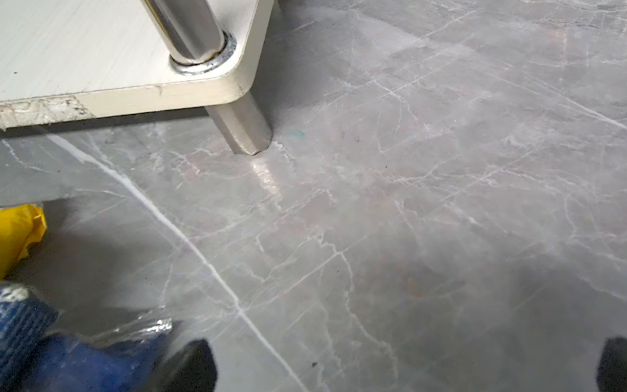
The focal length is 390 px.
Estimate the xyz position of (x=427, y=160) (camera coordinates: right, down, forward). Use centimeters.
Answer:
(6.4, -1.9, 21.1)

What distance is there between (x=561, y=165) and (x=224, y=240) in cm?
18.0

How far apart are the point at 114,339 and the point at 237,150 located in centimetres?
10.1

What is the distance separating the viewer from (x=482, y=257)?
0.176 m

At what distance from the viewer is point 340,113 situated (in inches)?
9.65

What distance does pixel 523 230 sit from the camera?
6.92 inches

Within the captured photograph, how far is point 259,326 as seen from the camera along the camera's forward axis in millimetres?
194

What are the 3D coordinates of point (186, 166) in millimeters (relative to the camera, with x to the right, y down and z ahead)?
(-72, -18, 256)

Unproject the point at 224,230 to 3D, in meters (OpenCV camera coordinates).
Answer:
(-0.043, 0.015, 0.225)

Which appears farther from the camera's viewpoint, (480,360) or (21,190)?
(21,190)

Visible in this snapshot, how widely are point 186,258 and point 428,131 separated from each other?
5.61 inches

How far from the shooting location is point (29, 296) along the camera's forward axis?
6.94 inches

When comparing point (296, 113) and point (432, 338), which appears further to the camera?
point (296, 113)

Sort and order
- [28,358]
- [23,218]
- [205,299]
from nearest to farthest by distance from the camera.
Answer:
[28,358] → [205,299] → [23,218]

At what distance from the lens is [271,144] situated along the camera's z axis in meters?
0.248

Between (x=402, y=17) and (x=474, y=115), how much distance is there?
108 mm

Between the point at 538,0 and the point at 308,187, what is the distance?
0.709 feet

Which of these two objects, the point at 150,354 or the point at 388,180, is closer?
the point at 150,354

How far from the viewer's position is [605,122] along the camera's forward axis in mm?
189

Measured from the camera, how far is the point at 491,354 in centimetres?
15.8

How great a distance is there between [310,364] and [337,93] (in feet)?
0.491

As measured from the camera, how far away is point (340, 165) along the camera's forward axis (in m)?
0.225

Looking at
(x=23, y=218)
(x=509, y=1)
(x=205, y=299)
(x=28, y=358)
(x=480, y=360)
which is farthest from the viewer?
(x=509, y=1)
